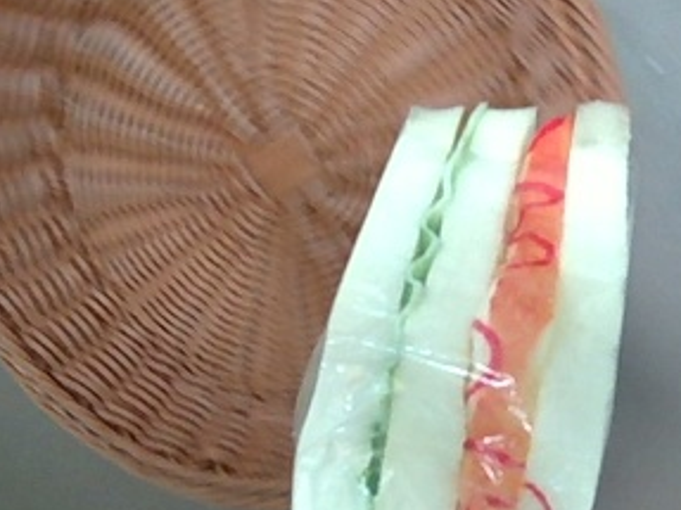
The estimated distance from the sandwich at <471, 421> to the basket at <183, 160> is 0.313 m.
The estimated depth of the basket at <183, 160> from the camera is 0.439 m.
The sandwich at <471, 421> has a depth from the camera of 0.147 m.
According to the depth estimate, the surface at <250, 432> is 0.429 m from the camera.
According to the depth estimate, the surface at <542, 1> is 0.347 m from the camera.
